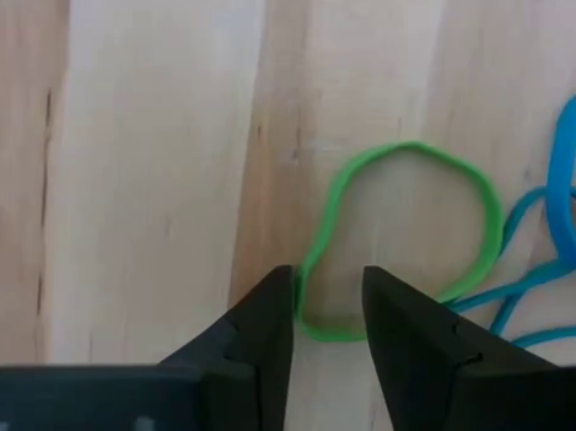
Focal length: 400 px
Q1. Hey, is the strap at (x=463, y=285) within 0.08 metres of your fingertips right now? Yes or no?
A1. Yes

